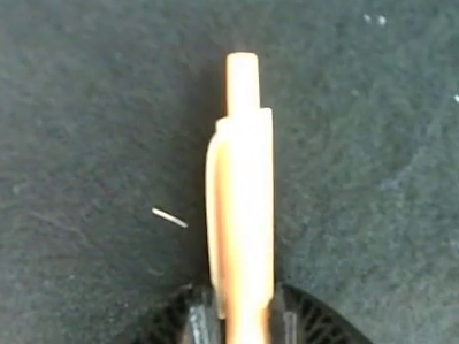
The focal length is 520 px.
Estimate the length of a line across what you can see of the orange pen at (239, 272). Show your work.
Real size ≈ 1.4 cm
Endpoints: (210, 273), (273, 272)
Size in the image = √((273 − 210)² + (273 − 272)²) = 63 px
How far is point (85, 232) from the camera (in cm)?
11.5
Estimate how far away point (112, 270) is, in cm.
11.8
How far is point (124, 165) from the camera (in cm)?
10.9
